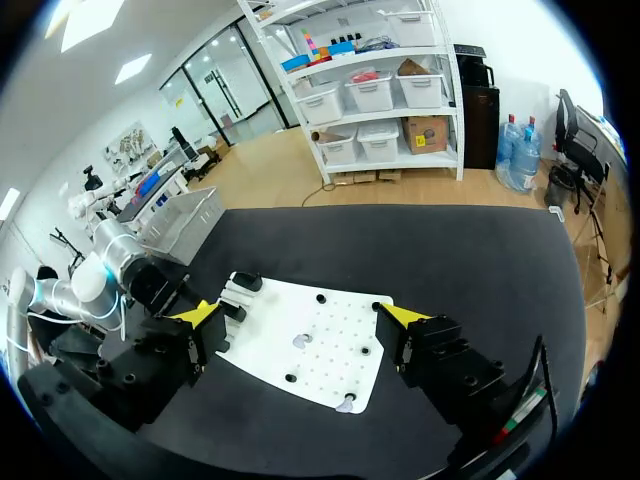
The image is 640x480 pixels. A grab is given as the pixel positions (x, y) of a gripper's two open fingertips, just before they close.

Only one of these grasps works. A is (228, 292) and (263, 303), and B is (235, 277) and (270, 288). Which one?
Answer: B

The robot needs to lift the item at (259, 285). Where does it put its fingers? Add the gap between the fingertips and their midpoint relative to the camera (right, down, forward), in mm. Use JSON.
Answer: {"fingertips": [[243, 296], [260, 272]], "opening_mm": 53, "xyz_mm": [-96, 88, 350]}

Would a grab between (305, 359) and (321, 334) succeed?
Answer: No

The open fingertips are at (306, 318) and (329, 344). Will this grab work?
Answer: No

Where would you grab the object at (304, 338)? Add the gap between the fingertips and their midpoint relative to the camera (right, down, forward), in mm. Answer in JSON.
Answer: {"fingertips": [[293, 329], [316, 355]], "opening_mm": 51, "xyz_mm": [-4, 142, 251]}

